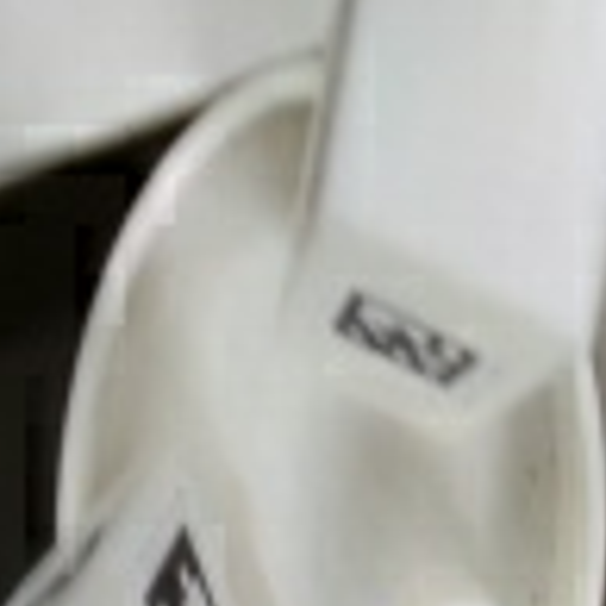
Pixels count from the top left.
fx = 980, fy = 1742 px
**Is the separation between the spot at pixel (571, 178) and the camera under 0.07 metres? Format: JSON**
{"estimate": false}

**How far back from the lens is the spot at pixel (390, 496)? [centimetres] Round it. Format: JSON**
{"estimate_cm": 20}

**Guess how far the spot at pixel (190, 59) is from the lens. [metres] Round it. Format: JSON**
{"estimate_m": 0.18}

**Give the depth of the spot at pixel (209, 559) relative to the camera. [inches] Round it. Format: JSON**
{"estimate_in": 7}

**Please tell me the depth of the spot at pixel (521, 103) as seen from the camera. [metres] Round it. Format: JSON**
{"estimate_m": 0.12}

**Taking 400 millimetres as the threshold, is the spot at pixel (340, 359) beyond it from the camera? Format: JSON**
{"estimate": false}

